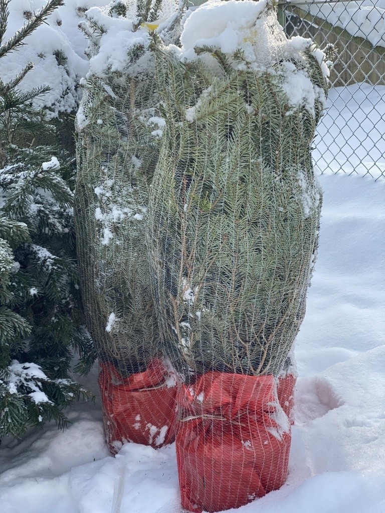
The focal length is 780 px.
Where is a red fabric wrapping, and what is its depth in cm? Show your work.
Position in the image: (138, 406)
Edge pixels: (134, 374), (145, 445)
Size in the image = sqrt((145 - 134)^2 + (445 - 374)^2) = 72 px
Real size: about 21.0 cm
Depth = focal length * real size / size in the image = 780 * 21.0 / 72 = 227.5 cm
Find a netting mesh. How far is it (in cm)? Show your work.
Position in the image: (235, 206)
Edge pixels: (227, 370), (265, 14)
Size in the image = sqrt((265 - 227)^2 + (370 - 14)^2) = 358 px
Real size: about 84.7 cm
Depth = focal length * real size / size in the image = 780 * 84.7 / 358 = 184.5 cm
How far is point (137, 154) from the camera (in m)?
2.14
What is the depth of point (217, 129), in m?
1.78
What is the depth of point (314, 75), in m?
1.82
